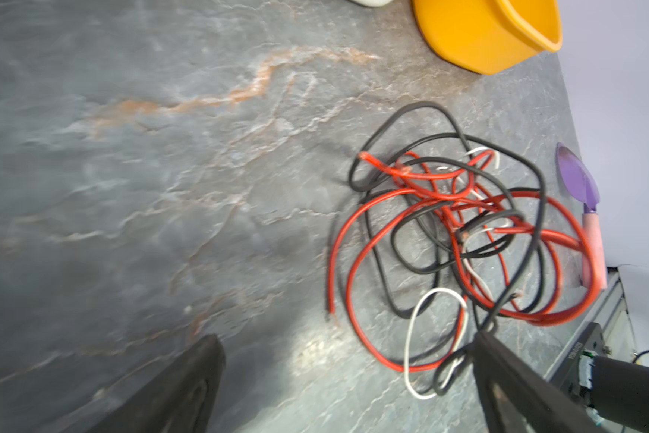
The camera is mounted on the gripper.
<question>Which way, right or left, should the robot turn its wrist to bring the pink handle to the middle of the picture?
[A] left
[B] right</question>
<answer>[B] right</answer>
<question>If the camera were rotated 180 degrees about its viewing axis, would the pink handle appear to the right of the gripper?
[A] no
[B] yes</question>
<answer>[A] no</answer>
